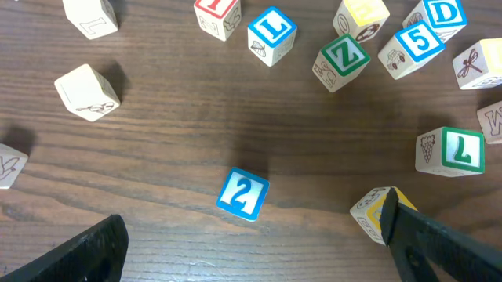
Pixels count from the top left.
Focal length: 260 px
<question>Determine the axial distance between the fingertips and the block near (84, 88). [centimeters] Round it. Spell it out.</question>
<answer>Twelve centimetres.</answer>
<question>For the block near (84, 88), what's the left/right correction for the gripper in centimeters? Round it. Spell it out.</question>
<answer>Thirteen centimetres left.</answer>
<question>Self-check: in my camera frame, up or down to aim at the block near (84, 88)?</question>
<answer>Up.</answer>
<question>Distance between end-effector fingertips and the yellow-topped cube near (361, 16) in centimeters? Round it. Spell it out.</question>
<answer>Twenty centimetres.</answer>
